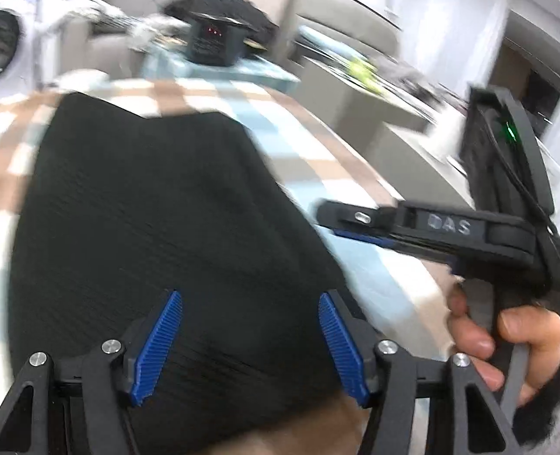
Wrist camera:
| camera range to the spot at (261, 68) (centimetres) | 118.3 |
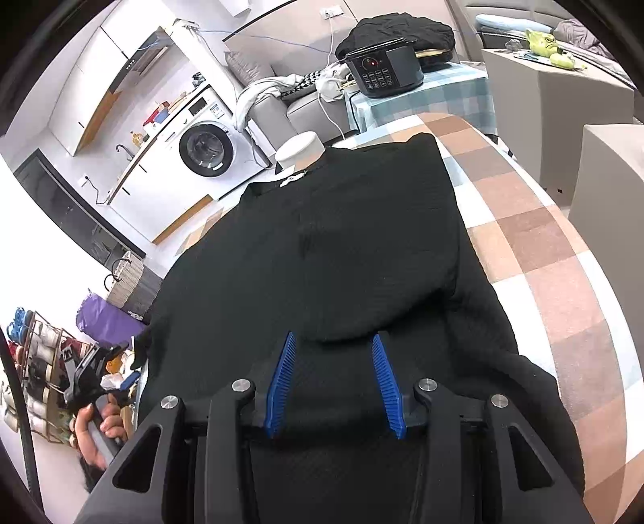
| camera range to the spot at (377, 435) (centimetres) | 13.9 |
